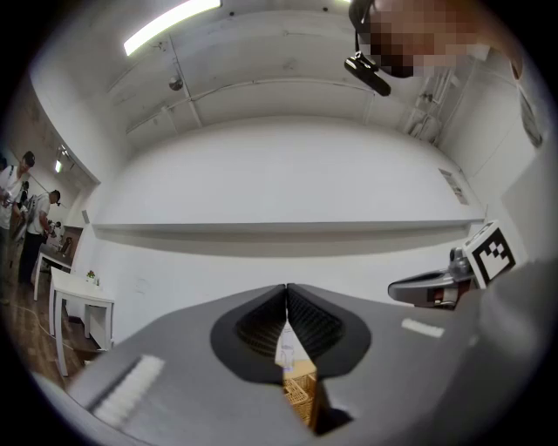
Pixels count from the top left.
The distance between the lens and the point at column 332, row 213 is 69.9 centimetres.
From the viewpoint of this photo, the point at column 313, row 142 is 106.6 centimetres away.
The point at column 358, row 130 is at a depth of 123.9 centimetres.
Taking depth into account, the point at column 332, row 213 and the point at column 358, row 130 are 134.5 centimetres apart.
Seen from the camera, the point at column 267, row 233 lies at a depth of 82.4 centimetres.
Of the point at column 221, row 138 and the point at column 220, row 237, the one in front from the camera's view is the point at column 220, row 237.
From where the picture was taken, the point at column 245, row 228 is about 76.2 centimetres away.
